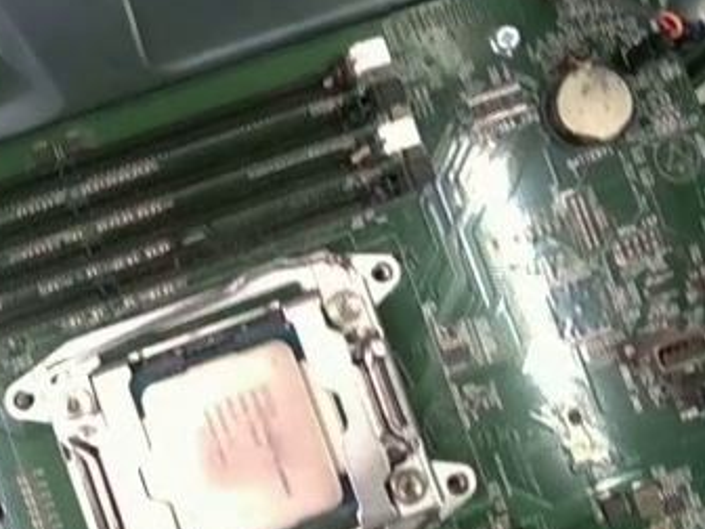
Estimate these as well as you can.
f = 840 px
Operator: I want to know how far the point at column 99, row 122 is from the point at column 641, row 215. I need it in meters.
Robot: Roughly 0.142 metres
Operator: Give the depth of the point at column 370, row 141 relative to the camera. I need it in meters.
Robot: Roughly 0.205 metres
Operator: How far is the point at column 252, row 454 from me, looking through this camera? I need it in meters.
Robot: Roughly 0.197 metres
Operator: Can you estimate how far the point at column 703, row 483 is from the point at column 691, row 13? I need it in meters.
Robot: Roughly 0.130 metres
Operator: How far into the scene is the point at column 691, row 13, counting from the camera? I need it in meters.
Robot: Roughly 0.247 metres
